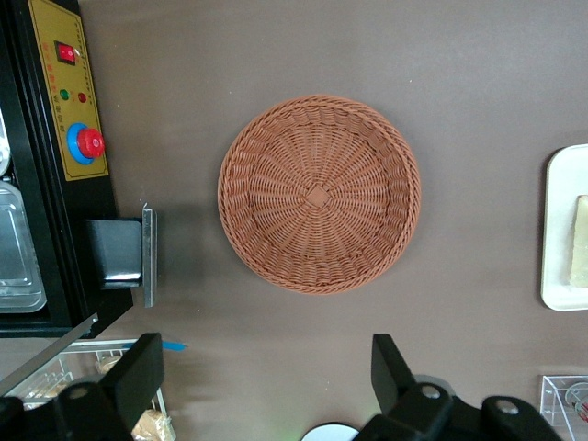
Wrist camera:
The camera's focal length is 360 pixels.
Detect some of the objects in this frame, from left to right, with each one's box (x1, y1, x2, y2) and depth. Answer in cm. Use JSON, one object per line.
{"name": "black machine", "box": [0, 0, 132, 337], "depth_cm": 45.2}
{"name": "clear plastic container", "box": [0, 182, 46, 313], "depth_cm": 51.9}
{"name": "clear plastic container", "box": [0, 110, 11, 177], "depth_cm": 46.7}
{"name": "white wire basket", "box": [6, 339, 169, 418], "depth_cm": 69.2}
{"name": "round wicker tray", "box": [218, 96, 421, 295], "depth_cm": 55.2}
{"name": "clear acrylic box", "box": [539, 375, 588, 441], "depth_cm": 63.2}
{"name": "white rectangular tray", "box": [541, 144, 588, 311], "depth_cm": 52.3}

